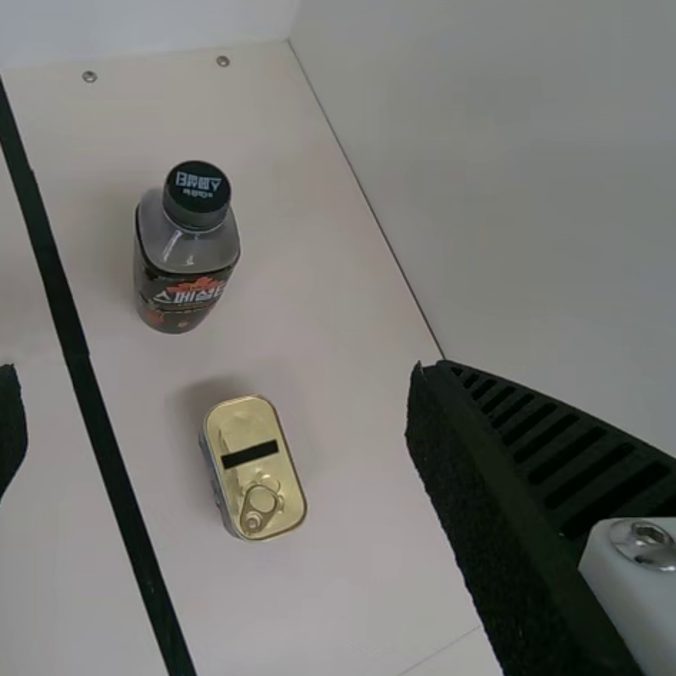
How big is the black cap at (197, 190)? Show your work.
True size ≈ 4.1 cm
Endpoints: (197, 162), (197, 229)
Size in pixels = 229 - 162 = 67 px
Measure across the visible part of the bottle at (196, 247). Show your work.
True size ≈ 6.7 cm
Endpoints: (136, 247), (239, 247)
Size in pixels = 239 - 136 = 103 px
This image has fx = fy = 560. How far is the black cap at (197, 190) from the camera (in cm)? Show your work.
Depth = focal length × true size / size in pixels = 560 × 4.1 / 67 = 34.3 cm
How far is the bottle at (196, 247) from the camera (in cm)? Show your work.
Depth = focal length × true size / size in pixels = 560 × 6.7 / 103 = 36.4 cm
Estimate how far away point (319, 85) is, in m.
0.591
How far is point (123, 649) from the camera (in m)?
0.383
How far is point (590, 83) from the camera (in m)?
0.339
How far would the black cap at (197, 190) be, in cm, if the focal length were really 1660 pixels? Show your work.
Depth = focal length × true size / size in pixels = 1660 × 4.1 / 67 = 101.6 cm
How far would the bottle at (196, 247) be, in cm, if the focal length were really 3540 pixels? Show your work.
Depth = focal length × true size / size in pixels = 3540 × 6.7 / 103 = 230.3 cm
